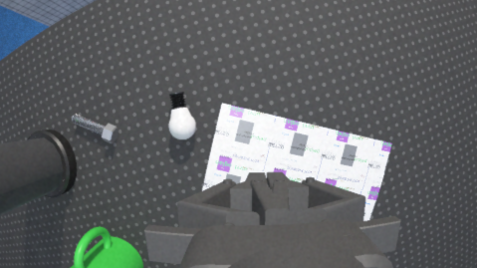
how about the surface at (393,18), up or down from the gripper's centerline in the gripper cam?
up
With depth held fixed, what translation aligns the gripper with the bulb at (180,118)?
left 7.9cm and up 3.9cm
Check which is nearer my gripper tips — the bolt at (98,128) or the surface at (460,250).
the bolt at (98,128)
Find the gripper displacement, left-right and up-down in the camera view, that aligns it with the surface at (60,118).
left 25.7cm and up 3.5cm
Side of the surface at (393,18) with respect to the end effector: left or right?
right
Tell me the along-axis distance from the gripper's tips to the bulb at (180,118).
10.8cm
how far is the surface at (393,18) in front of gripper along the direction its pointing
13.8cm
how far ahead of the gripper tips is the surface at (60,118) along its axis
13.3cm
